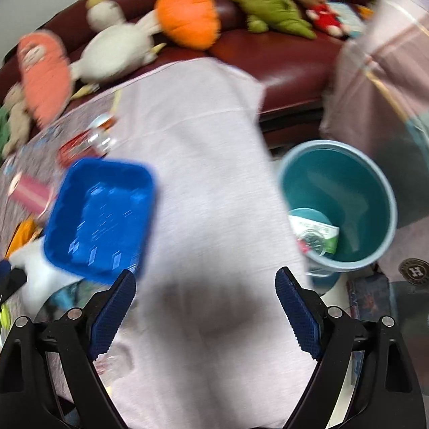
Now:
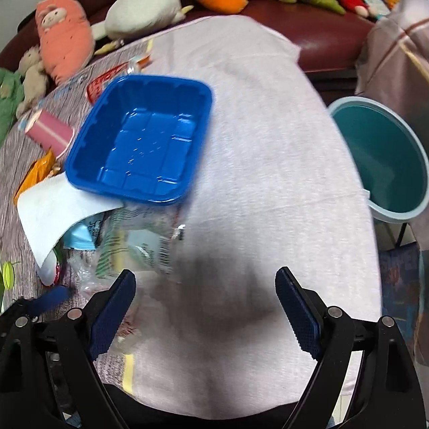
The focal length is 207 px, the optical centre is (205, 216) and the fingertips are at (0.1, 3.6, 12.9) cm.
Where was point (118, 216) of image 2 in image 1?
[89, 283]
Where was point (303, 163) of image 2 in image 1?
[238, 238]
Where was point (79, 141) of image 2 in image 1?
[51, 222]
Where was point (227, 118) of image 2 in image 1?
[173, 193]
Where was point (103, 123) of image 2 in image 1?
[69, 205]
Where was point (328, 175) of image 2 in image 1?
[261, 248]
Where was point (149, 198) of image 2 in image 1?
[110, 273]
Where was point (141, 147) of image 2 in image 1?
[103, 223]
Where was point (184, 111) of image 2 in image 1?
[136, 188]
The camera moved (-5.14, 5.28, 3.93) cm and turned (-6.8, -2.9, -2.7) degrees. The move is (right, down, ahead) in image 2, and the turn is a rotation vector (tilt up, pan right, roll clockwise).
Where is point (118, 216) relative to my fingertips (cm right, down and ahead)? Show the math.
In image 1: (89, 283)
Lens distortion: too large to triangulate
Depth ≈ 19.2 cm
Right of the camera ≈ -8.6 cm
Down from the camera ≈ 0.0 cm
Offset = (right, down, depth) - fingertips = (-8.6, 0.0, 19.2) - (0.1, 3.6, 12.9) = (-8.7, -3.6, 6.3) cm
Between the fingers? no
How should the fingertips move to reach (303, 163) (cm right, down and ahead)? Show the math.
In image 1: (238, 238)
Lens distortion: too large to triangulate
Depth ≈ 18.8 cm
Right of the camera ≈ 9.9 cm
Down from the camera ≈ -5.3 cm
Offset = (right, down, depth) - fingertips = (9.9, -5.3, 18.8) - (0.1, 3.6, 12.9) = (9.8, -8.9, 5.9) cm
Between the fingers? no
